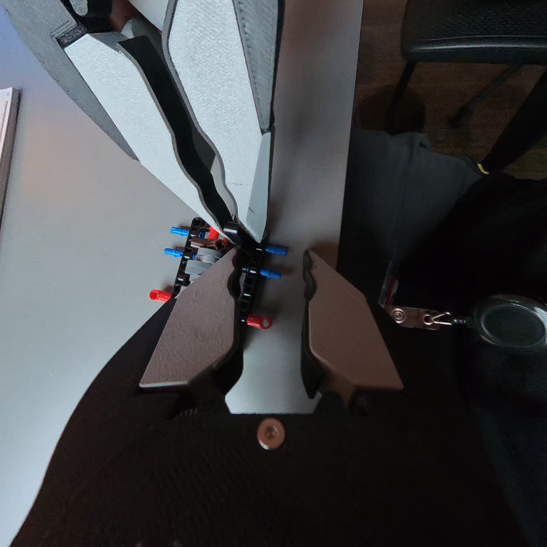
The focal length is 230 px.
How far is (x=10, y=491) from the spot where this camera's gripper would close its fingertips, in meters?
0.262

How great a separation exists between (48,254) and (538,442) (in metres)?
0.332

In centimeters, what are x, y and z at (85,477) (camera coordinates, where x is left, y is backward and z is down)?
(3.8, -4.7, 4.1)

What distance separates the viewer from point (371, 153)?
0.269m

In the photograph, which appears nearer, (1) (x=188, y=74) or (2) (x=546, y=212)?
(1) (x=188, y=74)

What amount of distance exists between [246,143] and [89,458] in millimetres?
105

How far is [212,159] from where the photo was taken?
138 mm

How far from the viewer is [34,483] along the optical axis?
0.167 metres

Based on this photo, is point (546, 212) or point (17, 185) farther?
point (17, 185)

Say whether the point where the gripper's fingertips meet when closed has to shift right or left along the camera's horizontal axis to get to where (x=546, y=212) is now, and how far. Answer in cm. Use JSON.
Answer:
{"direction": "right", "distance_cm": 16.6}

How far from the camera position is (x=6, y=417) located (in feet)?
0.580

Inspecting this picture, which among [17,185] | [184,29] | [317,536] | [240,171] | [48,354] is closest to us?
[317,536]

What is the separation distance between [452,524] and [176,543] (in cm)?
4.6

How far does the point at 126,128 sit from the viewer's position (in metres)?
0.097

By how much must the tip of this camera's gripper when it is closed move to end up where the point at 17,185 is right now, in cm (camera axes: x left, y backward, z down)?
(22.4, -4.9, -6.2)

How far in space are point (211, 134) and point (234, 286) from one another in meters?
0.064

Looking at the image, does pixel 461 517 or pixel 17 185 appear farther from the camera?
pixel 17 185

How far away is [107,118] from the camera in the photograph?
9.5 cm

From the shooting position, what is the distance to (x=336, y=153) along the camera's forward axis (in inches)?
6.29

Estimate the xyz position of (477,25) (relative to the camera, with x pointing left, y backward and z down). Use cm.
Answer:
(-15.0, -16.9, -18.3)

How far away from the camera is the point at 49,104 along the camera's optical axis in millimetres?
207

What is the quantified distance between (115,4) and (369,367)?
149 mm

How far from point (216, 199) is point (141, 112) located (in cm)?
4.7

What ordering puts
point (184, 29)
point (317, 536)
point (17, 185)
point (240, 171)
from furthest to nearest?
point (17, 185), point (240, 171), point (184, 29), point (317, 536)

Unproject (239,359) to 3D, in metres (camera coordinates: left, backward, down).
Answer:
(0.011, -0.077, 0.029)

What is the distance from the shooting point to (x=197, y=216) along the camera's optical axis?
0.543 ft

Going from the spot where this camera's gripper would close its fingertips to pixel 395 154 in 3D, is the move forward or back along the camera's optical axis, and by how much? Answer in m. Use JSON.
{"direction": "forward", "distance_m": 0.112}
